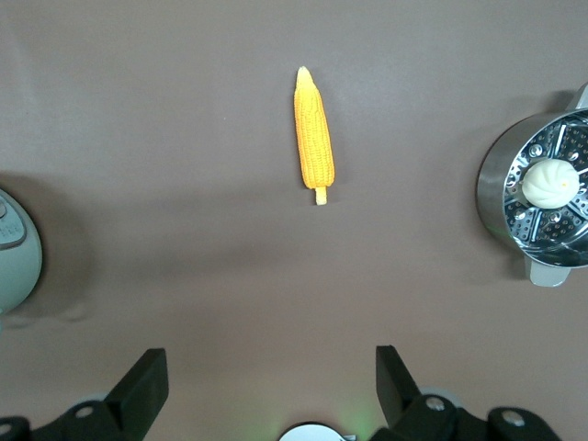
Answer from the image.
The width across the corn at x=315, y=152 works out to 1.8 in.
